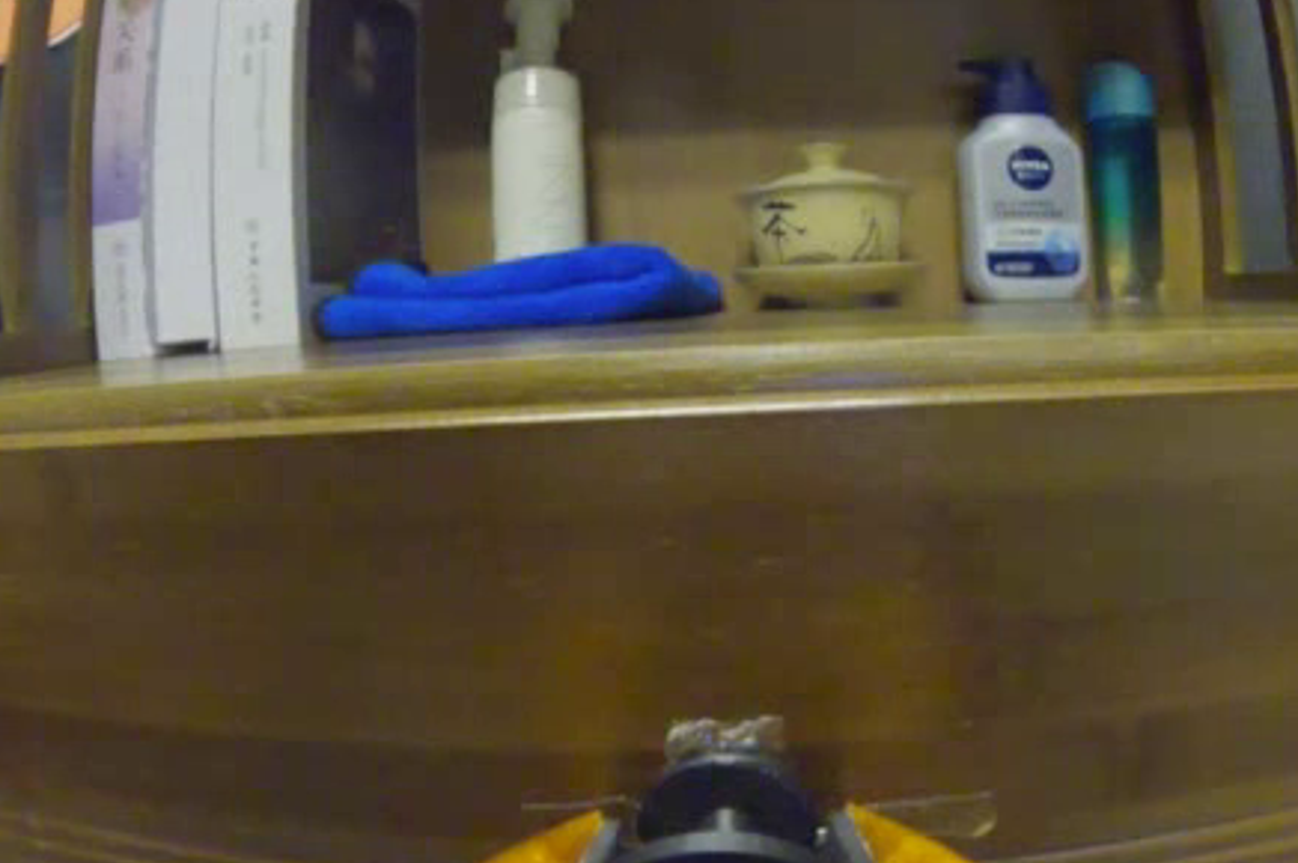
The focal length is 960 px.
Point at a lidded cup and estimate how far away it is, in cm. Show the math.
Pixel: (823, 221)
Endpoints: (748, 226), (903, 226)
Size in the image = 903 - 748 = 155 px
Actual size ≈ 6.9 cm
Distance = focal length * actual size / size in the image = 960 * 6.9 / 155 = 42.7 cm
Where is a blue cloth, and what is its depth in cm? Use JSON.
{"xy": [519, 290], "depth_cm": 35.2}
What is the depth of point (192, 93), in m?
0.32
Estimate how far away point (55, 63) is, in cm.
29.9
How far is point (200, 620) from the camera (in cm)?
15.3
